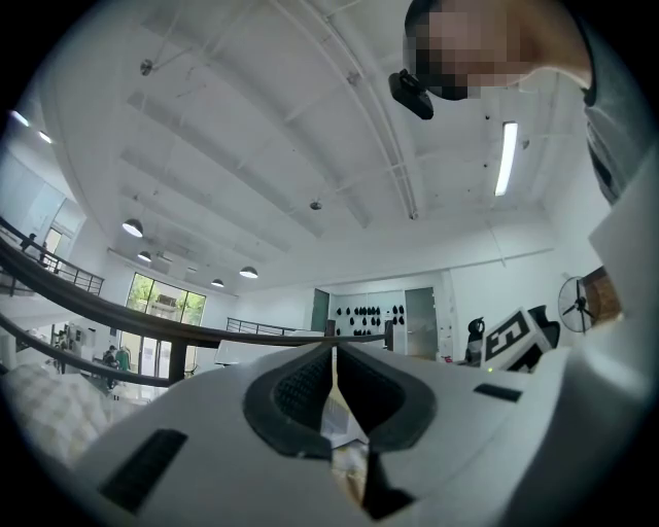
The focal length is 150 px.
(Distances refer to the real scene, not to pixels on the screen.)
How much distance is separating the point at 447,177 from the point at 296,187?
2941 mm

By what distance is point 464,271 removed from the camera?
8.006 ft

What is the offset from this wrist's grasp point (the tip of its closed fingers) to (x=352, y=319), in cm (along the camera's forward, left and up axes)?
(524.6, -75.8, -198.2)

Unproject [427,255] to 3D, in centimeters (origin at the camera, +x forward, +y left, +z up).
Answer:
(287.5, -196.9, 14.8)

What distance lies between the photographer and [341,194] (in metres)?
2.943

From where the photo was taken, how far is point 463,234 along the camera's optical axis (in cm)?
256.1

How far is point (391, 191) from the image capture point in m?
2.846

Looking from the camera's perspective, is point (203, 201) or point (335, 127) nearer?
point (335, 127)

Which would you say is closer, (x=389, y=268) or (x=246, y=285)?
(x=389, y=268)

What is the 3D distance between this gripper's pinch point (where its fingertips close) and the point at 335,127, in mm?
2688

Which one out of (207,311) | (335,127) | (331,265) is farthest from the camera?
(207,311)

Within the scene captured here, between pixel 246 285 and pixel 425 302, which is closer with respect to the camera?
pixel 425 302

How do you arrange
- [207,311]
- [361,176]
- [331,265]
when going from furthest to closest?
[207,311]
[331,265]
[361,176]

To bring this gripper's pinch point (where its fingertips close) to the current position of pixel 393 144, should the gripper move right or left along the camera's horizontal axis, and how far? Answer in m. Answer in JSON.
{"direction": "right", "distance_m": 0.862}

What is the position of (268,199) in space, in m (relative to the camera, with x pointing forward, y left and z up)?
(3.117, 1.376, 1.398)

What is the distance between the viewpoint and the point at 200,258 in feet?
17.079

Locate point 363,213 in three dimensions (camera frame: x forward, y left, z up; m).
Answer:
(3.550, -0.776, 1.177)

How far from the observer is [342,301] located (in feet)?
18.896

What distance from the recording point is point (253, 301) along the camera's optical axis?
5.778 metres

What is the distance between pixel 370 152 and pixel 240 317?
24.109 ft

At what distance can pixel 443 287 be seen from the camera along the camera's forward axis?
399.8 centimetres

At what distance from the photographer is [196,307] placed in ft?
17.787

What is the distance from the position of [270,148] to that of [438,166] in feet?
9.398

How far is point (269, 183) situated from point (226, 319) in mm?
6458

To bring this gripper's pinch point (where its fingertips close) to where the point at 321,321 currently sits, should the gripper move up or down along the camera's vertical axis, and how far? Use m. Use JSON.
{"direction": "down", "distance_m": 1.894}

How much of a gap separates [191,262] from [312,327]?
5.180 m

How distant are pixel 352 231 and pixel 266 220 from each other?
7.671 feet
